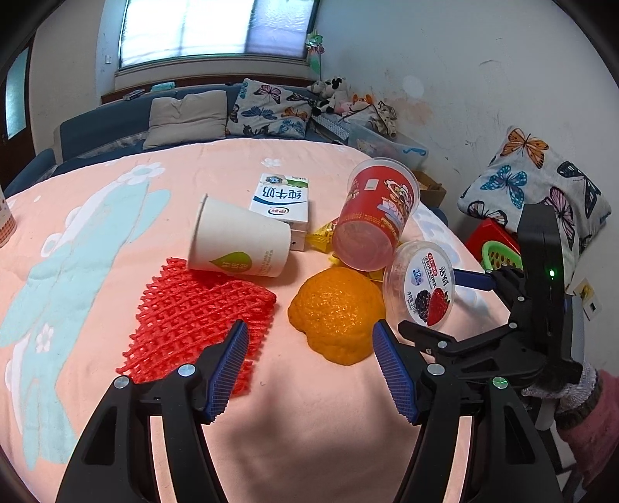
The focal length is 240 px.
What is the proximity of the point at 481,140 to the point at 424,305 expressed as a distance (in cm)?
113.8

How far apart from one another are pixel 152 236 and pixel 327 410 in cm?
26.8

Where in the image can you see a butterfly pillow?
(537,186)

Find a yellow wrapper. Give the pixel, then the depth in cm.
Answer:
(322, 234), 26.6 cm

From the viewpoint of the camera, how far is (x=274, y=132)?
1.488m

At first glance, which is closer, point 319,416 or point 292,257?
point 319,416

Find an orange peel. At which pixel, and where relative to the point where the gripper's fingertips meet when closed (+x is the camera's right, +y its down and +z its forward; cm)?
[336, 313], offset (2.2, 0.5, 5.4)

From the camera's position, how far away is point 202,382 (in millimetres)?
71

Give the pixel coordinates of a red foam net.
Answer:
(201, 310)

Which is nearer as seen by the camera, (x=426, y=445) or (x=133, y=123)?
(x=426, y=445)

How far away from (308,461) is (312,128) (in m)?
2.013

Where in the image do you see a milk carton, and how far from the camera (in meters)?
[280, 197], 0.268 meters

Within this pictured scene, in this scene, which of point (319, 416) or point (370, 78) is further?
point (370, 78)

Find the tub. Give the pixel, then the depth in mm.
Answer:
(423, 284), 202 mm

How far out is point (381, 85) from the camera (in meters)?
1.262

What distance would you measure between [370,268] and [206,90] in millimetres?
1905

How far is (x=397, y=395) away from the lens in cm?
7.7

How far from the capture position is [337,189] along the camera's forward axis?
0.395m

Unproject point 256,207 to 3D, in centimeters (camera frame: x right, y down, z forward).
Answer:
(-5.6, -5.9, 24.4)

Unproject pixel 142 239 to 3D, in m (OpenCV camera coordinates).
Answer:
(-0.204, -0.029, 0.241)

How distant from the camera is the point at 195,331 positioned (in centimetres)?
16.4

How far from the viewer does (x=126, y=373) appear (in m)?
0.129

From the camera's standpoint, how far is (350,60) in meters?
1.427
